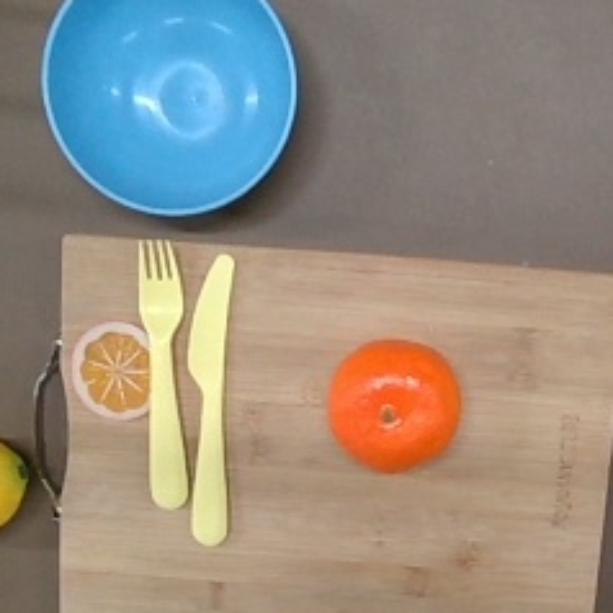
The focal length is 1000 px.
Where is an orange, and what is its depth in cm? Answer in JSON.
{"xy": [395, 392], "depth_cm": 53.5}
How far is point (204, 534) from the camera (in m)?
0.600
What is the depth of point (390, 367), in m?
0.540
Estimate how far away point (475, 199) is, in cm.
58.3
